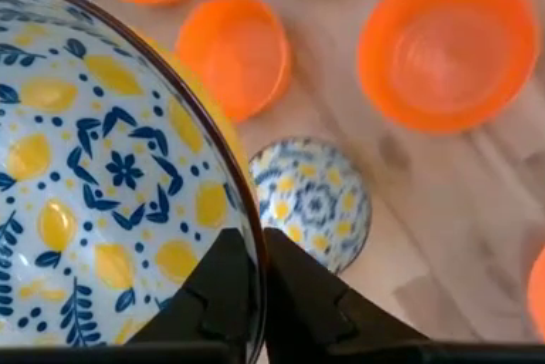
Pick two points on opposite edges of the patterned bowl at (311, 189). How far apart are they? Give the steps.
Physical size ≈ 11.7 cm
Opposite edges: (256, 156), (368, 233)
Apparent size = √((368 - 256)² + (233 - 156)²) = 136 px
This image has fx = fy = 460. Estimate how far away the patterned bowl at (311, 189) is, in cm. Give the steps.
Distance = focal length × physical size / apparent size = 460 × 11.7 / 136 = 39.6 cm
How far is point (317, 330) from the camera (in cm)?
6.2
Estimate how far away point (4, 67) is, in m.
0.137
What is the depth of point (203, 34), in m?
0.468
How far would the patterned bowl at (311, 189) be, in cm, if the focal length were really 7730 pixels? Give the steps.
Distance = focal length × physical size / apparent size = 7730 × 11.7 / 136 = 665.0 cm
